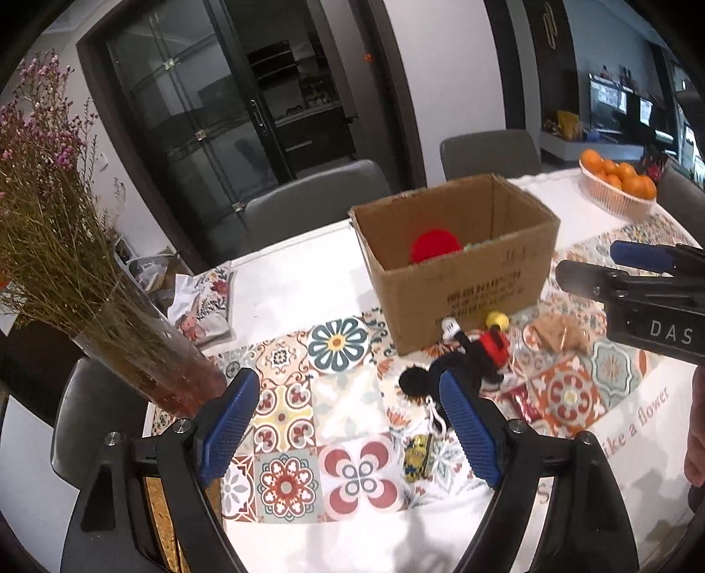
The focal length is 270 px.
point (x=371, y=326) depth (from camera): 40.5 centimeters
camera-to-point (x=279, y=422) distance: 33.4 centimeters
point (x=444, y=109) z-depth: 111.5 centimeters
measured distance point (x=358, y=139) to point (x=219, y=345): 144.6 centimeters
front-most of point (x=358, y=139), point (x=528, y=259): Point (x=528, y=259)
